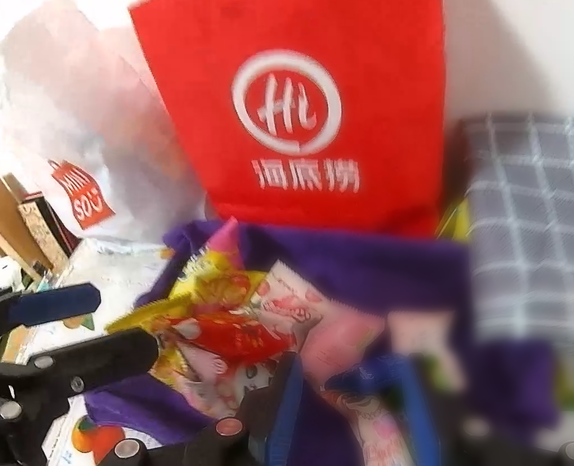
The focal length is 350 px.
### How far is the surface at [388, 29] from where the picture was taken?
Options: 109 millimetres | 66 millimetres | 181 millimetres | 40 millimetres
181 millimetres

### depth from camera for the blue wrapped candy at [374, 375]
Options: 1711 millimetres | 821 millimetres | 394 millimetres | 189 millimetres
189 millimetres

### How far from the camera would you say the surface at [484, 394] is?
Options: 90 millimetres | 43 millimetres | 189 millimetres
189 millimetres

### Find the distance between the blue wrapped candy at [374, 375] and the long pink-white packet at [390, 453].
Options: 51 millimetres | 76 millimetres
51 millimetres

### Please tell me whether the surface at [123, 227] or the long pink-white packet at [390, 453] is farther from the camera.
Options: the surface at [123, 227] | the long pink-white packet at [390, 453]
the surface at [123, 227]

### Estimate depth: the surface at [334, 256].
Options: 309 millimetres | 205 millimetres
309 millimetres

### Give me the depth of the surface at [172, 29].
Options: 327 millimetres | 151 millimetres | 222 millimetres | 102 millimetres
222 millimetres

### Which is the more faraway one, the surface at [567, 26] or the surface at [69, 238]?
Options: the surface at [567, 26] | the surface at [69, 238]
the surface at [69, 238]

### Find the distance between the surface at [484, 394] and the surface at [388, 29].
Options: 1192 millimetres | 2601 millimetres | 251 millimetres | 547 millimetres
251 millimetres

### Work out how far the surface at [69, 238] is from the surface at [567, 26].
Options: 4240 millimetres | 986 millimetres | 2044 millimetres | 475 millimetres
986 millimetres

